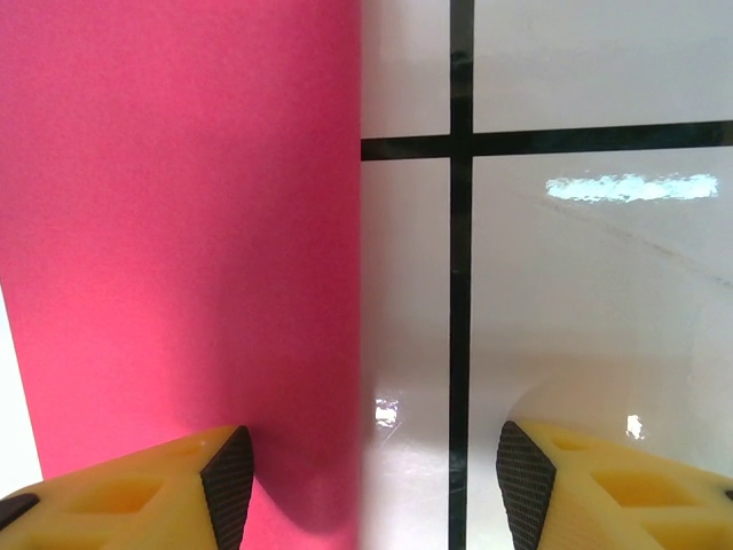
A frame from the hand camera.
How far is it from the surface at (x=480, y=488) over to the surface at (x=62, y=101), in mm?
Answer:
112 mm
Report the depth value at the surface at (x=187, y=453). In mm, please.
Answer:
78 mm
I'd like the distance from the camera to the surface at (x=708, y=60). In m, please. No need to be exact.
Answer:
0.07 m
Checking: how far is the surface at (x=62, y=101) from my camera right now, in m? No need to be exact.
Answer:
0.08 m
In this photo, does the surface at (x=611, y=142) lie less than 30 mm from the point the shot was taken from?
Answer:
no
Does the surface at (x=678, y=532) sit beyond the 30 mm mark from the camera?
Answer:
yes
